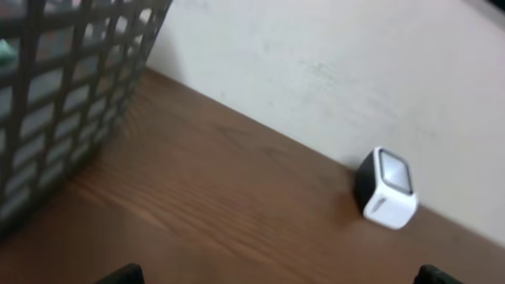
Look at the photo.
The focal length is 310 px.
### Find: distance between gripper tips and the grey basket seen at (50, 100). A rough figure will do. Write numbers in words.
Sixteen centimetres.

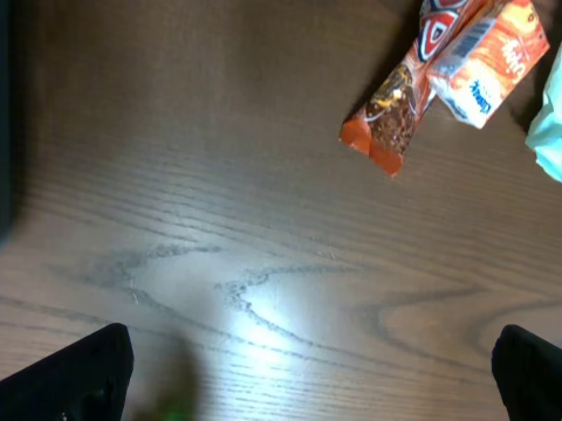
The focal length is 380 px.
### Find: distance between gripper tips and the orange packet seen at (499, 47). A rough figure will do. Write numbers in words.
Twenty-two centimetres.

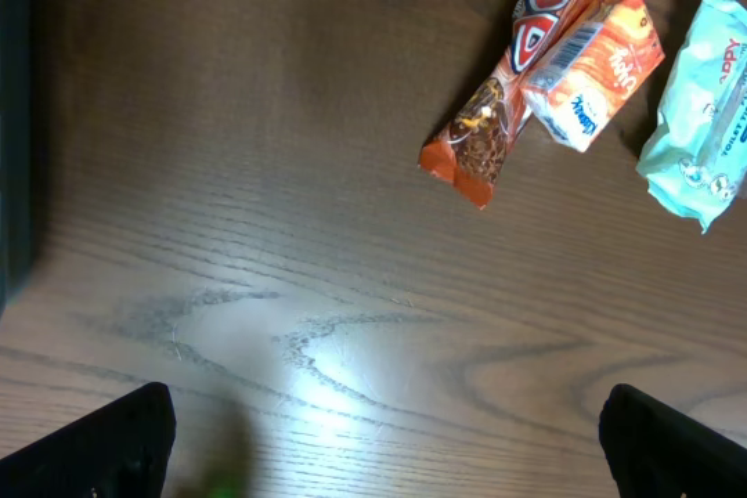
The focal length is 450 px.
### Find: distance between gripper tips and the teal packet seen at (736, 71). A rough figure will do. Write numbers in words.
Twenty-nine centimetres.

